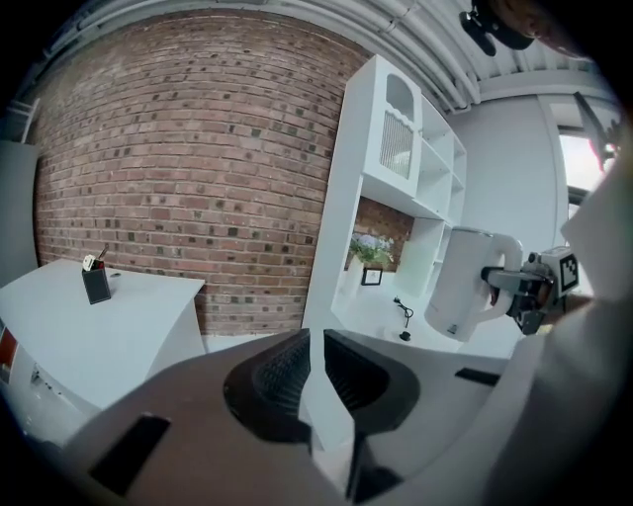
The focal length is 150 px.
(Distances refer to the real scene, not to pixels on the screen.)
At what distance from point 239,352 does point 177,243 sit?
772mm

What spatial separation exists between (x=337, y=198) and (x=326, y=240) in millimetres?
187

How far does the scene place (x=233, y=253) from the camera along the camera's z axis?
2.165 feet

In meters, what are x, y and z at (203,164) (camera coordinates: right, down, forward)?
(-0.499, -0.392, 0.507)

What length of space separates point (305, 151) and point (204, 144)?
477 mm

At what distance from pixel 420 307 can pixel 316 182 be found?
2.871 feet

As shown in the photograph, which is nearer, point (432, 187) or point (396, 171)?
point (396, 171)

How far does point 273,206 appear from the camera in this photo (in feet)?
2.218

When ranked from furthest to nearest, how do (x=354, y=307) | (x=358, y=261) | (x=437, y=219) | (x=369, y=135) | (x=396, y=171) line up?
(x=437, y=219)
(x=358, y=261)
(x=354, y=307)
(x=396, y=171)
(x=369, y=135)

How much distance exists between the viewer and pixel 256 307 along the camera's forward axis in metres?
0.774

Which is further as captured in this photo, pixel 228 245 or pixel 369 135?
pixel 228 245

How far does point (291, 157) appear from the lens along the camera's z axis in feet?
2.116

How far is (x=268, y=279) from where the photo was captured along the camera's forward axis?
0.760m

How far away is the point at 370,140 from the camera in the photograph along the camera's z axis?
42.5 centimetres

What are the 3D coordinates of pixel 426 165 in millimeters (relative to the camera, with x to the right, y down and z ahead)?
(698, -559, 742)

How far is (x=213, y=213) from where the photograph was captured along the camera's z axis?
581mm

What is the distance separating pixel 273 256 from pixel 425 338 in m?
0.755

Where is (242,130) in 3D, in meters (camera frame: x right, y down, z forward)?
(-0.338, -0.560, 0.528)

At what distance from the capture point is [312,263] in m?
0.835

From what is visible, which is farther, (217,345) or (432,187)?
(432,187)

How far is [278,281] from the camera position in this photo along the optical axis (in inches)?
30.92

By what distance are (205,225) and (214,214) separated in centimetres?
6.5

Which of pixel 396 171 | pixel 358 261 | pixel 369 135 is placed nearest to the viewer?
pixel 369 135
